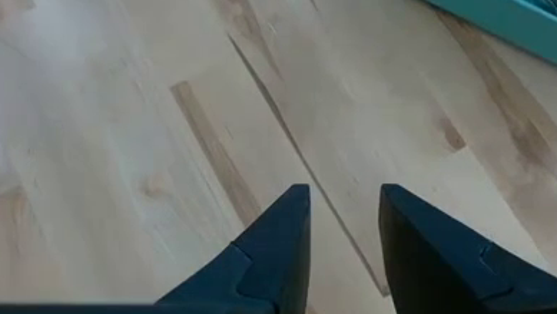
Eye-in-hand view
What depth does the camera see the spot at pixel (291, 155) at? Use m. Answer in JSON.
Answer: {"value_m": 0.257}
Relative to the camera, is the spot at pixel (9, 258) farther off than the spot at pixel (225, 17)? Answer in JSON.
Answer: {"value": false}
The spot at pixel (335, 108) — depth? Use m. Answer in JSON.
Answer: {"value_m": 0.264}
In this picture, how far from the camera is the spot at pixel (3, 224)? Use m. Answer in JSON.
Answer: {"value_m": 0.242}
